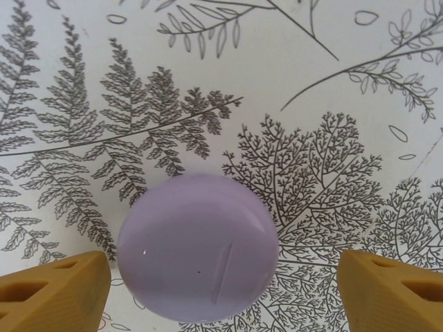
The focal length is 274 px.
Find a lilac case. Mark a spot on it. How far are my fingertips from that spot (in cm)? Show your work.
Where the fingertips would meet: pixel (224, 264), depth ≈ 9.4 cm
Lilac case: pixel (197, 245), depth ≈ 7.6 cm
Forward = object depth - fingertip depth = 7.6 - 9.4 = -1.8 cm
Right of the fingertips ≈ -0.7 cm
Down from the fingertips ≈ -1.2 cm
Distance = √(forward² + right² + down²) = √((-1.8)² + (-0.7)² + (-1.2)²) = 2.3 cm
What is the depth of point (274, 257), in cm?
8.4
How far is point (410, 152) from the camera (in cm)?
9.4
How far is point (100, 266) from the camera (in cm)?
8.8
